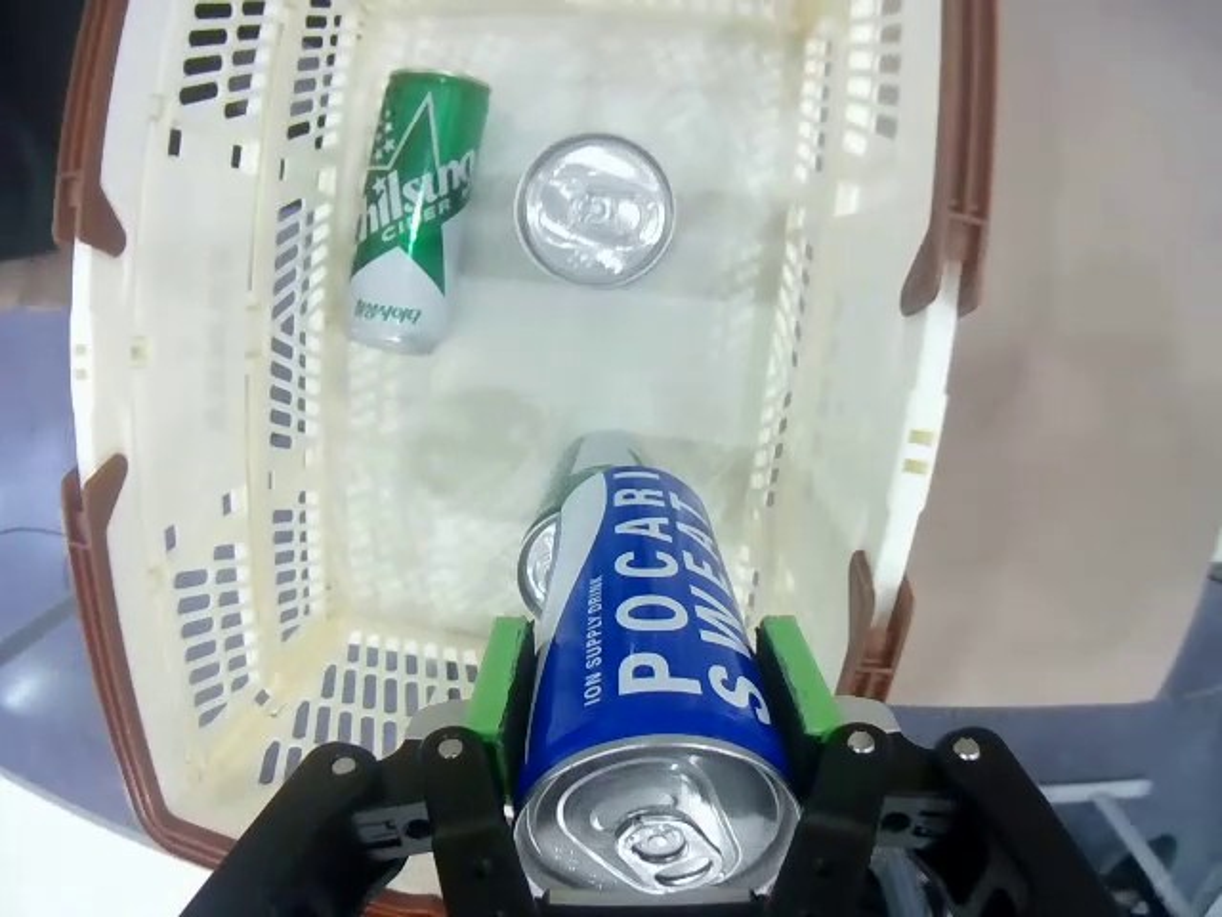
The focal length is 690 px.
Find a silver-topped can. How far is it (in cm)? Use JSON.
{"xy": [596, 209], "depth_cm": 21.3}
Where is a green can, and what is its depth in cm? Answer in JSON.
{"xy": [411, 213], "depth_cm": 28.9}
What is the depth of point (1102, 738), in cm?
145.5
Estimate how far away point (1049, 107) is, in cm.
30.1
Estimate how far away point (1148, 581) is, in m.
0.374
